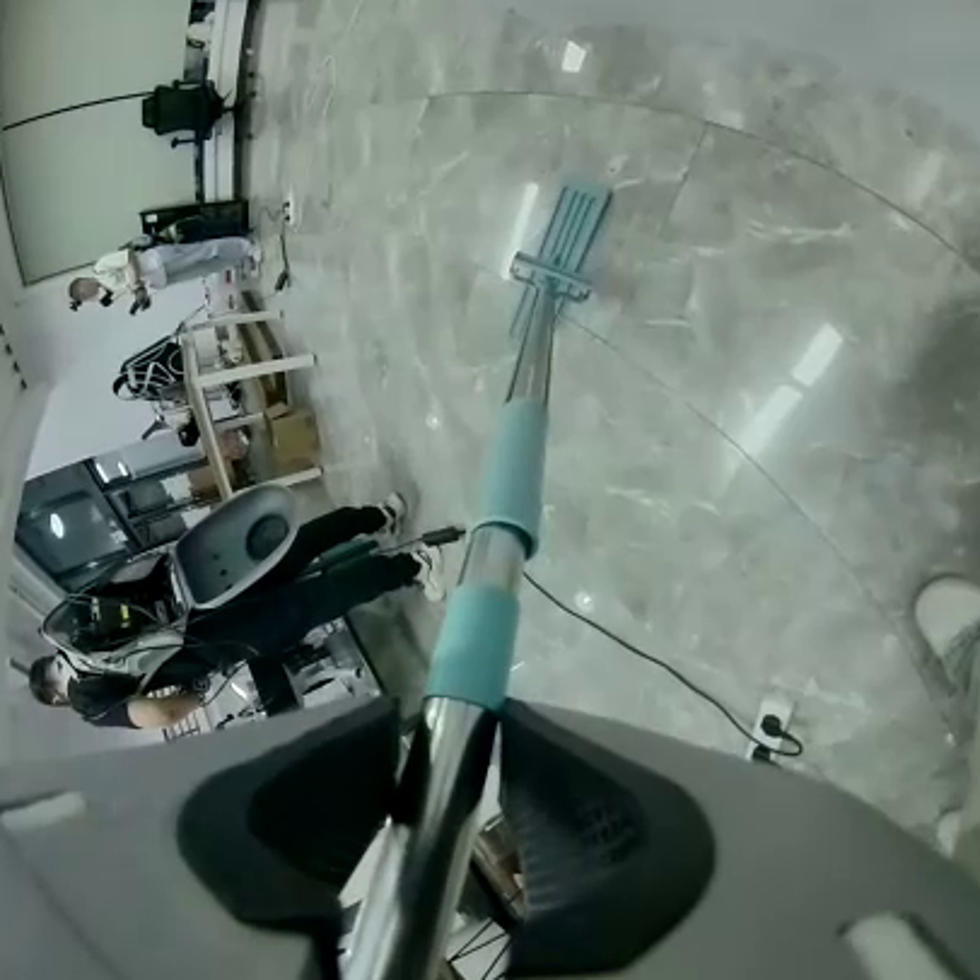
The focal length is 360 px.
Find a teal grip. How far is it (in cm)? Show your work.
Position in the image: (471, 667)
Endpoints: (463, 701), (486, 587)
Apparent size = √((486 - 463)² + (701 - 587)²) = 116 px
Real size ≈ 3.6 cm
Depth = focal length × real size / apparent size = 360 × 3.6 / 116 = 11.2 cm
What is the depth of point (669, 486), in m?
0.567
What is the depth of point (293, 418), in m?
2.323
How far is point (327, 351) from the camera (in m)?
1.799
